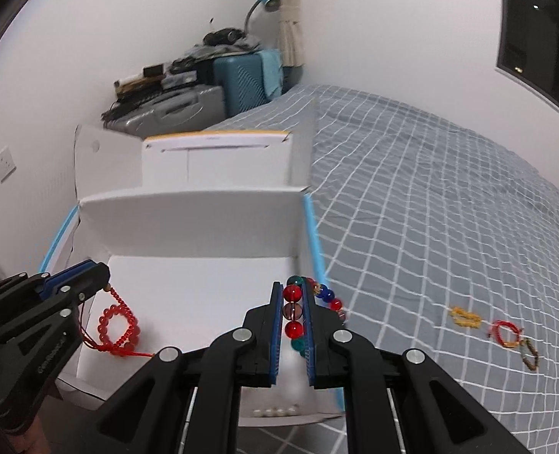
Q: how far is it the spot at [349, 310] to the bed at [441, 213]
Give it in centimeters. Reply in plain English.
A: The distance from the spot at [349, 310] to the bed at [441, 213] is 36.0 cm.
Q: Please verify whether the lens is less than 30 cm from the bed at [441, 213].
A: No
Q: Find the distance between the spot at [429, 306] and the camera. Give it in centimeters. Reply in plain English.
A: The distance from the camera to the spot at [429, 306] is 27.5 cm.
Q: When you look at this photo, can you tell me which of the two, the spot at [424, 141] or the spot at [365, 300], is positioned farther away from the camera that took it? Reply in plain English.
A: Comparing how far the spot at [424, 141] and the spot at [365, 300] are from the camera, the farther is the spot at [424, 141].
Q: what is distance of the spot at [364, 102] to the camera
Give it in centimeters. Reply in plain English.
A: In this image, the depth of the spot at [364, 102] is roughly 88.6 cm.
